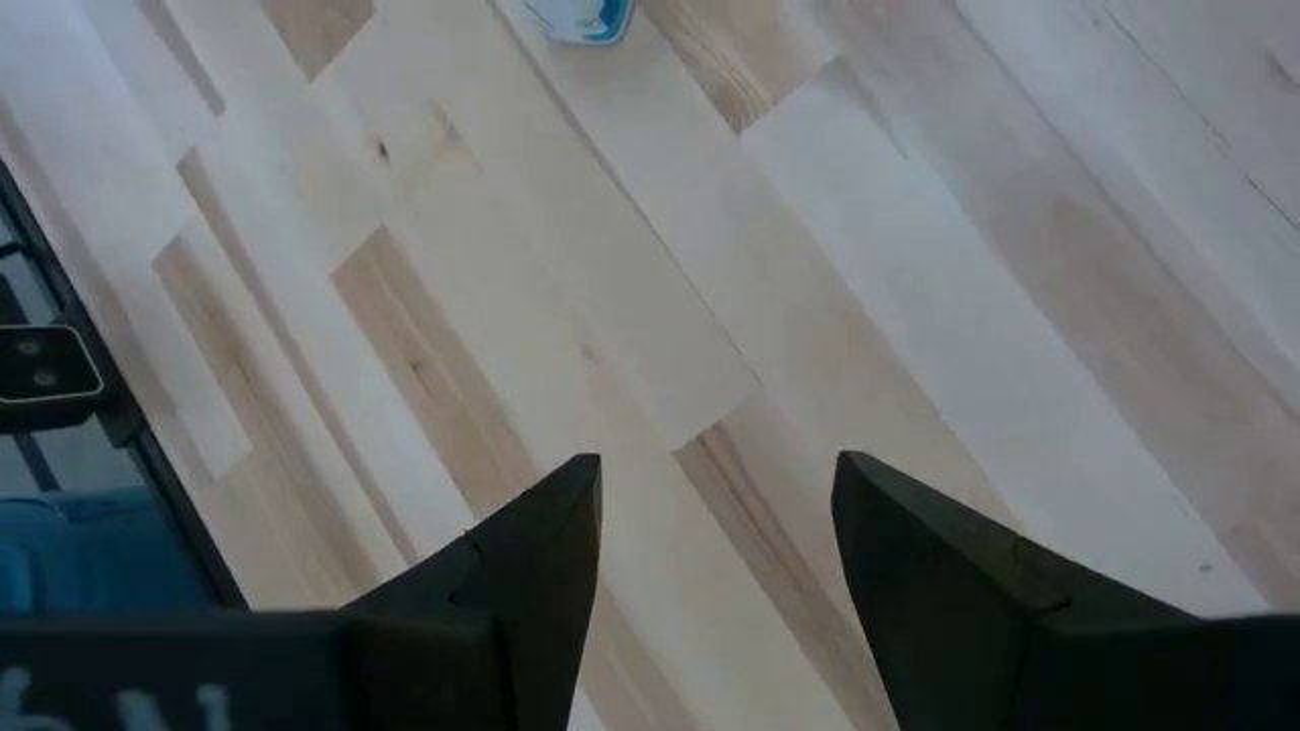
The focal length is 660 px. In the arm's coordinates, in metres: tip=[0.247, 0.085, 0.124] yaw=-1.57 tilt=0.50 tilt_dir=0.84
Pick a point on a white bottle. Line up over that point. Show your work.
White bottle: at (602, 29)
Going straight down, the gripper lands at: (834, 414)
Offset right in the image ≈ -0.081 m
Offset up in the image ≈ 0.138 m
Image right, in the arm's axes = (cos(yaw), sin(yaw)) = (cos(-1.57), sin(-1.57)) = (0.001, -1.000)
Image up, in the arm's axes = (-sin(yaw), cos(yaw)) = (1.000, 0.001)
Move = offset right × image right + offset up × image up = -0.081 × (0.001, -1.000) + 0.138 × (1.000, 0.001) = (0.138, 0.081) m
Goal = tip + move = (0.247, 0.085) + (0.138, 0.081) = (0.385, 0.166) m
Distance to move = √(0.138² + 0.081²) = 0.160 m
Lined up before moving (within 0.02 m)? 0.160 ≥ 0.02, so no
